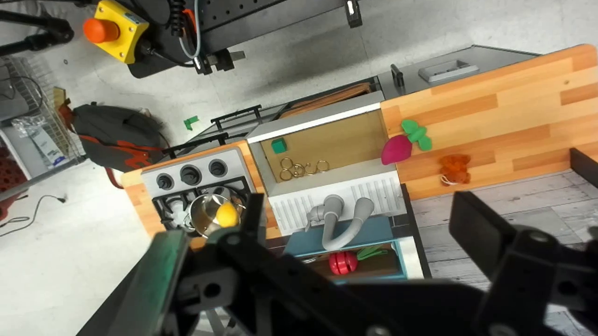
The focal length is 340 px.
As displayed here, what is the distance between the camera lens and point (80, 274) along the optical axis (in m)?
1.991

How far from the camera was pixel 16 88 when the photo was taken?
4.783 ft

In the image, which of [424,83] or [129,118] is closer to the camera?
[424,83]

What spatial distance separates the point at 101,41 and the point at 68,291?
2014 millimetres

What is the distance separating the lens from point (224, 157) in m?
0.869

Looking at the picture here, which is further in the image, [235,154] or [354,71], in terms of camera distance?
[354,71]

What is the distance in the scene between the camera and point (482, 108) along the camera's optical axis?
27.58 inches

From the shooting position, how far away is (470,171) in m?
0.755

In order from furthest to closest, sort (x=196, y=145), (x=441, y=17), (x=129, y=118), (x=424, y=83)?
(x=129, y=118) → (x=441, y=17) → (x=196, y=145) → (x=424, y=83)

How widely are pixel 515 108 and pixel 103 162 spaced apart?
1.503 meters

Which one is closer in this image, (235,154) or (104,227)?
(235,154)

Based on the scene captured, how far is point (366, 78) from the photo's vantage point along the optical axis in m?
1.275

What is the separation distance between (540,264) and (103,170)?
1.894 metres

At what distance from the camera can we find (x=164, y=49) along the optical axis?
2.252ft

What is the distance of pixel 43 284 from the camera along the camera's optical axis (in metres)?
2.081

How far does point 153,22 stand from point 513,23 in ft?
3.602

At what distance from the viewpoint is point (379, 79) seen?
1.115 metres

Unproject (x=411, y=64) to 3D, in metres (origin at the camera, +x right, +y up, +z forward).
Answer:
(0.401, 0.371, 1.222)

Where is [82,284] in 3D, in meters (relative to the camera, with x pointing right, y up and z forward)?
(-1.275, -0.686, 2.018)

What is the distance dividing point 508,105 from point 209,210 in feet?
2.379

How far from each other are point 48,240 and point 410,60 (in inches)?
82.58

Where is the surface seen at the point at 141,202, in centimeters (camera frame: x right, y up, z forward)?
(-44.5, -9.6, 96.6)

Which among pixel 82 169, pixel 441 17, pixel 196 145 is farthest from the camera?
pixel 82 169
